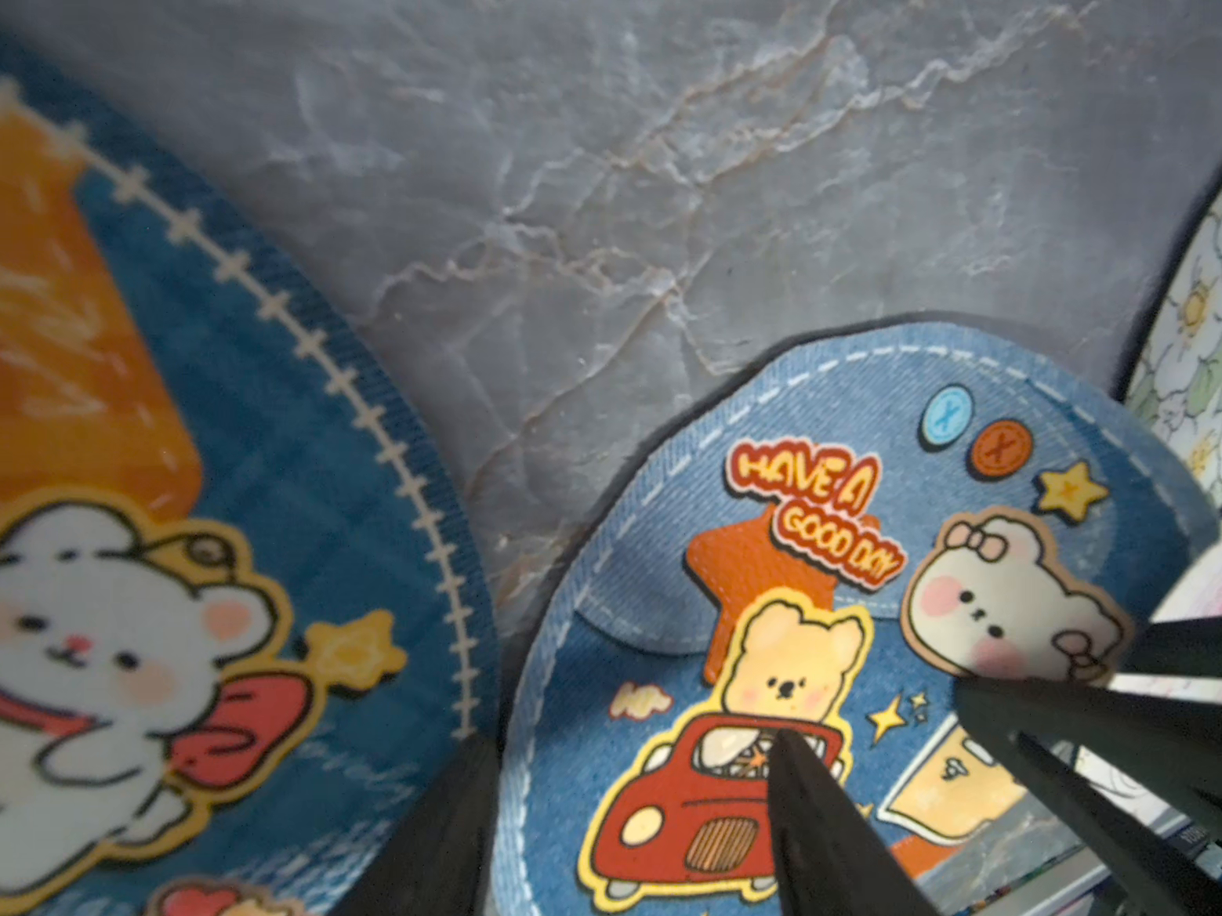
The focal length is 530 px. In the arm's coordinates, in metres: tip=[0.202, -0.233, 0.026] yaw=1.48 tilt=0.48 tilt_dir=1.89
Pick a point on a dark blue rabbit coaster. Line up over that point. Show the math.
Dark blue rabbit coaster: pixel (106, 610)
Where the gripper would land: (594, 720)
Error right in the image ≈ -0.067 m
Error up in the image ≈ 0.039 m
Image right, in the arm's axes = (cos(yaw), sin(yaw)) = (cos(1.48), sin(1.48)) = (0.091, 0.996)
Image up, in the arm's axes = (-sin(yaw), cos(yaw)) = (-0.996, 0.091)
Move = error right · image right + error up · image up = -0.067 · (0.091, 0.996) + 0.039 · (-0.996, 0.091) = (-0.045, -0.063) m
Goal = tip + move = (0.202, -0.233) + (-0.045, -0.063) = (0.157, -0.296) m
Distance to move = √((-0.045)² + (-0.063)²) = 0.077 m
Lined up before the move (within 0.02 m)? 0.077 ≥ 0.02, so no
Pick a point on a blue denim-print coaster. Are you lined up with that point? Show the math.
Blue denim-print coaster: pixel (799, 521)
Where the gripper would land: (594, 720)
Error right in the image ≈ 0.044 m
Error up in the image ≈ 0.033 m
Image right, in the arm's axes = (cos(yaw), sin(yaw)) = (cos(1.48), sin(1.48)) = (0.091, 0.996)
Image up, in the arm's axes = (-sin(yaw), cos(yaw)) = (-0.996, 0.091)
Move = error right · image right + error up · image up = 0.044 · (0.091, 0.996) + 0.033 · (-0.996, 0.091) = (-0.029, 0.047) m
Goal = tip + move = (0.202, -0.233) + (-0.029, 0.047) = (0.173, -0.186) m
Distance to move = √((-0.029)² + 0.047²) = 0.055 m
Lined up (within 0.02 m)? 0.055 ≥ 0.02, so no
